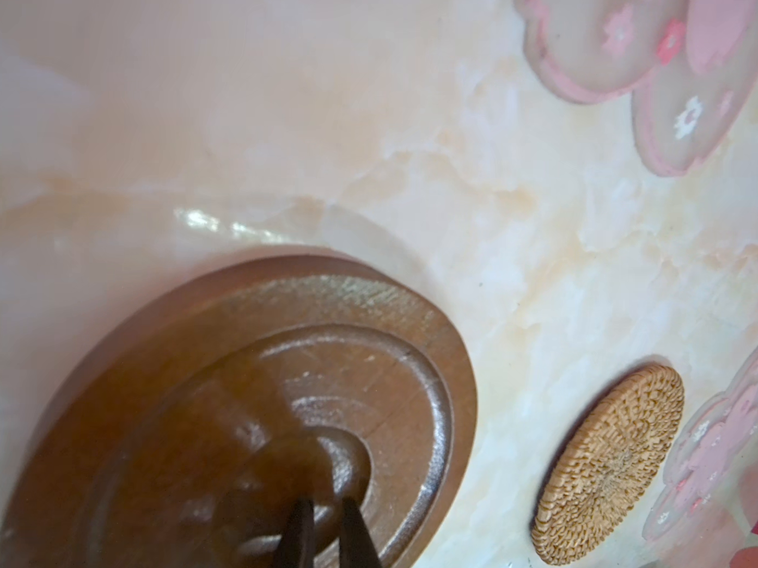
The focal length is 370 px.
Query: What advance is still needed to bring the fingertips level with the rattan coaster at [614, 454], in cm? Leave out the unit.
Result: 6.4
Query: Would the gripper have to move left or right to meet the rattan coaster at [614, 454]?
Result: right
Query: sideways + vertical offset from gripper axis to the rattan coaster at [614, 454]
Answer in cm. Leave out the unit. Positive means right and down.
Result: 14.1, 5.1
